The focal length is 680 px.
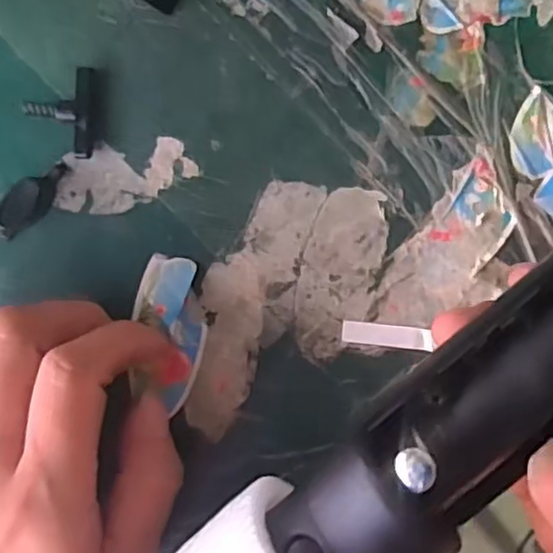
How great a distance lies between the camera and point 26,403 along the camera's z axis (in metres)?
0.225

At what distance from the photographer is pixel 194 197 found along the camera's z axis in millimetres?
254

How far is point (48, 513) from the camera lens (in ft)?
0.722

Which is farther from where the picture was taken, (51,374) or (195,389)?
(195,389)

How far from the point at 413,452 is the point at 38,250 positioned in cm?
17.1

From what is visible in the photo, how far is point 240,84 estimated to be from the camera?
0.244m

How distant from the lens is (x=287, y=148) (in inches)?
9.64

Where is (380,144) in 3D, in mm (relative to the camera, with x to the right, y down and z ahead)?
(37, -47, 239)

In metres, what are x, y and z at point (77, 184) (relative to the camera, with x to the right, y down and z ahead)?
(-0.075, -0.035, 0.261)

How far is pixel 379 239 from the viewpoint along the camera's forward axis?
24.3cm

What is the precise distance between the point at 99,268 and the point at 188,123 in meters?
0.064

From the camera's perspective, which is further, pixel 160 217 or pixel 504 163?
pixel 160 217

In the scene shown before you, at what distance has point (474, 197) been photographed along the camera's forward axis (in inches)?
9.25

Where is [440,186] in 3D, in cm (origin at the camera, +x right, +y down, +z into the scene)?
(5.8, -3.2, 23.7)

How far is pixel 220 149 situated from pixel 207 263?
42mm

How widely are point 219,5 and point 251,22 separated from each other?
1.3 centimetres

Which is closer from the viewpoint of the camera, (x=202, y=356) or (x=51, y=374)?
(x=51, y=374)

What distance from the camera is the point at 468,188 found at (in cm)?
23.5

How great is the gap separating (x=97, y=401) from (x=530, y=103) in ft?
0.575

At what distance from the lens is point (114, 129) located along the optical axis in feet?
0.835

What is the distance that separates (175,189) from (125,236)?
26 millimetres
